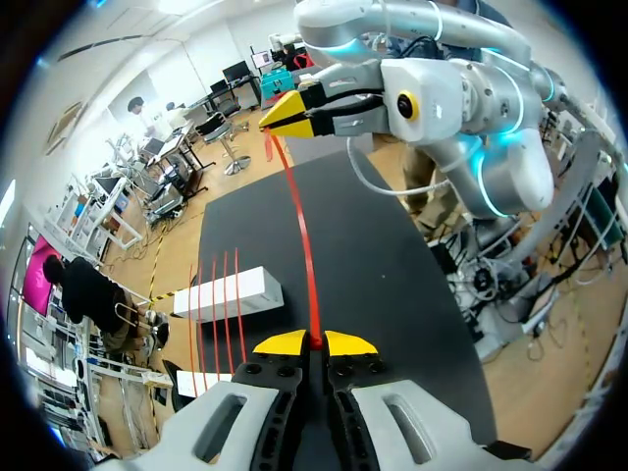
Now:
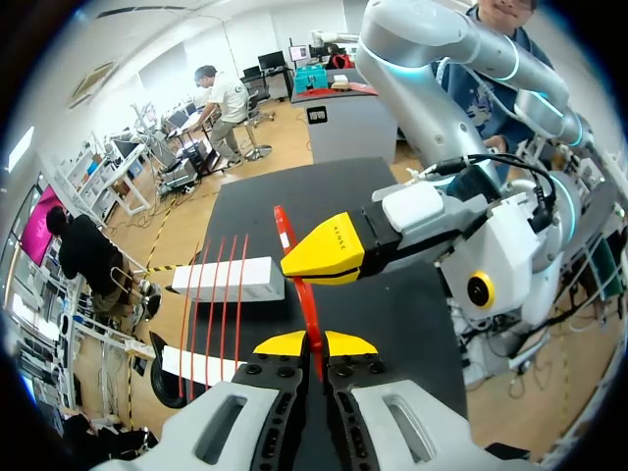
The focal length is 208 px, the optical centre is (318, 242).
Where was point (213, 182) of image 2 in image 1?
[199, 201]
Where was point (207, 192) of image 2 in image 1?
[195, 213]
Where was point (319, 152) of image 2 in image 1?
[297, 154]
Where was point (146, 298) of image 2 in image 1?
[155, 328]
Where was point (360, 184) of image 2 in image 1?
[341, 180]
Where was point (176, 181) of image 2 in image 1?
[163, 207]
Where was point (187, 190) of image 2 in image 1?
[176, 215]
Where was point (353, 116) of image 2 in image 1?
hidden
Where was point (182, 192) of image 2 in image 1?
[170, 218]
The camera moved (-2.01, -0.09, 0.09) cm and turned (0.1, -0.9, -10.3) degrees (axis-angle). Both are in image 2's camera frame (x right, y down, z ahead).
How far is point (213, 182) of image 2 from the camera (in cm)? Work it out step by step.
Same point in image 1: (199, 201)
Lens distortion: too large to triangulate
Estimated depth: about 226.7 cm
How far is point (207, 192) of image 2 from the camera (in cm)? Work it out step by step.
Same point in image 1: (195, 213)
Lens distortion: too large to triangulate
Estimated depth: about 216.7 cm
